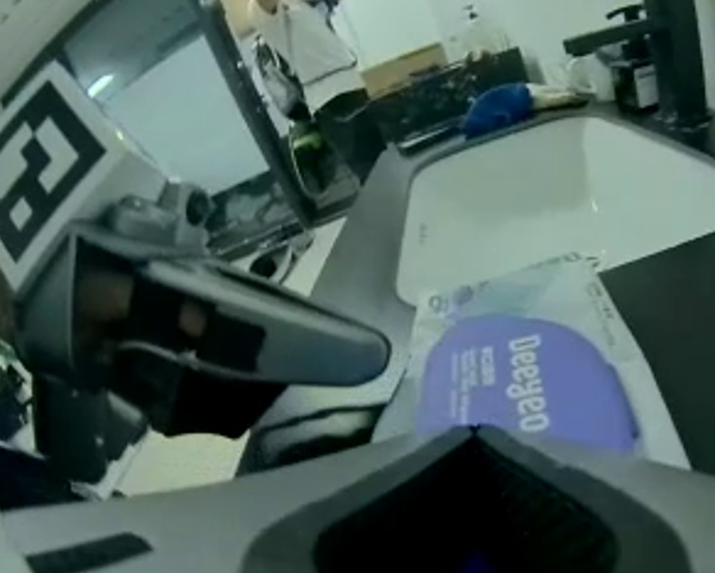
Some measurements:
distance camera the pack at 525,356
The pack at 525,356 sits about 13.2 cm away.
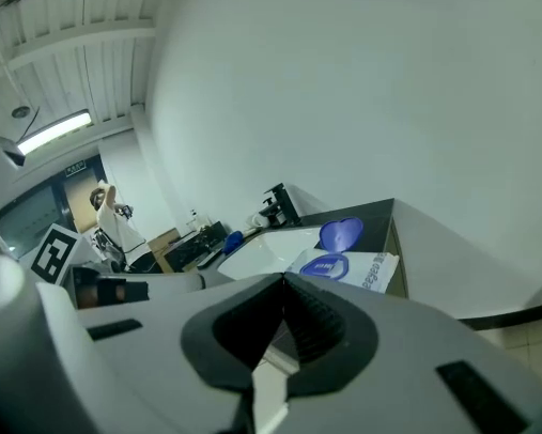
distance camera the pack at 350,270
The pack at 350,270 sits about 23.9 cm away.
